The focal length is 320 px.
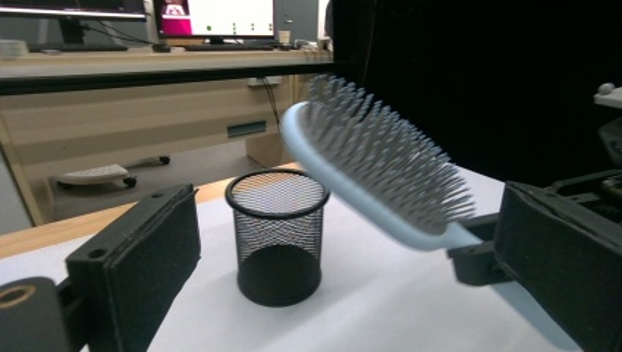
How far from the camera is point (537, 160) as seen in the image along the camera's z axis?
45.62 inches

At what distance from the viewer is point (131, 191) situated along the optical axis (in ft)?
5.763

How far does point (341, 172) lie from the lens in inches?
6.44

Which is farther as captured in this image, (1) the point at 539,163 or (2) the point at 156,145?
(2) the point at 156,145

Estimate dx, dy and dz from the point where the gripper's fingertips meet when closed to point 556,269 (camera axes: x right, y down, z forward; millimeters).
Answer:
(46, 14, -41)

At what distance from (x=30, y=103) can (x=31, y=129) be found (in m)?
0.094

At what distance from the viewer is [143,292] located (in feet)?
0.218

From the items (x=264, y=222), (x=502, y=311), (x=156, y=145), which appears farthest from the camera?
(x=156, y=145)

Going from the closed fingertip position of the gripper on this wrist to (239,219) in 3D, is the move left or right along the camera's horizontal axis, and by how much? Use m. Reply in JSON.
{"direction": "left", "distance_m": 0.068}

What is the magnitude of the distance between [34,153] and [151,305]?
1449 millimetres

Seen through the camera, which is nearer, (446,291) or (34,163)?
(446,291)

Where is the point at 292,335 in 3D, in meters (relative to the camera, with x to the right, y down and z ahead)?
(-0.015, 0.129, 0.257)

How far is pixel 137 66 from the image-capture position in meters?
1.200

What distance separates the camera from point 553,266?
2.88 inches

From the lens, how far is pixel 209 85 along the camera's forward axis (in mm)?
1409

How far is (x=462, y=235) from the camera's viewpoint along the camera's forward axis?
0.191 meters

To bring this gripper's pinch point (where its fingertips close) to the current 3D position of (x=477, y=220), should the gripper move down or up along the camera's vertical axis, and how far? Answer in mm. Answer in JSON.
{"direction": "down", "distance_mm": 21}

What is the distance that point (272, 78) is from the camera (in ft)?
5.086

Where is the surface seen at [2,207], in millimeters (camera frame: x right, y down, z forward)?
(-1085, 110, 1110)

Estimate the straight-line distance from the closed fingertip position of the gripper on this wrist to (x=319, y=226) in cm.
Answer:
16.1

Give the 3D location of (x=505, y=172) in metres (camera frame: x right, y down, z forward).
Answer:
(0.778, -0.015, 1.272)

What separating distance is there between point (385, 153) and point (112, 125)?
54.39 inches

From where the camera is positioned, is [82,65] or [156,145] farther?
[156,145]

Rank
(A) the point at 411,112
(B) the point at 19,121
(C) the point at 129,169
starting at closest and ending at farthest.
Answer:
(B) the point at 19,121, (A) the point at 411,112, (C) the point at 129,169

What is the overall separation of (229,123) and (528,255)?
1.559m

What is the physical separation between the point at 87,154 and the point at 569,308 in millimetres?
1509

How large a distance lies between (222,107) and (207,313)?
4.369ft
